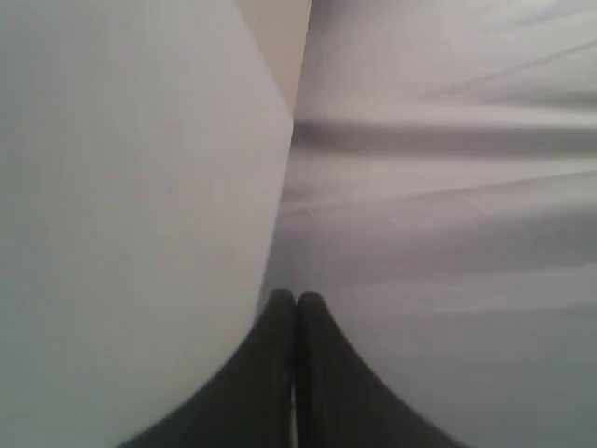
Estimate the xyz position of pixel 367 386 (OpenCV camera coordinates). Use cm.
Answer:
(1.2, 3.0, 7.6)

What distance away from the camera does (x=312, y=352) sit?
0.09 m

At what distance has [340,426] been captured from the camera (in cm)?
6.3

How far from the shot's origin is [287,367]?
8.5 cm

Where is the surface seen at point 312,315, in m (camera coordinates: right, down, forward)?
(0.003, 0.024, 0.102)

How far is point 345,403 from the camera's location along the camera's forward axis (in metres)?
0.07

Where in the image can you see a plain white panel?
(130, 187)

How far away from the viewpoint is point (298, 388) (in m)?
0.10

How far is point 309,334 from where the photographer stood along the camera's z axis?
0.09 m

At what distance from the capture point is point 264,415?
65 mm

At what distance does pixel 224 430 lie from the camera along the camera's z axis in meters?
0.06

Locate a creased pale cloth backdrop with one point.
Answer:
[447,187]
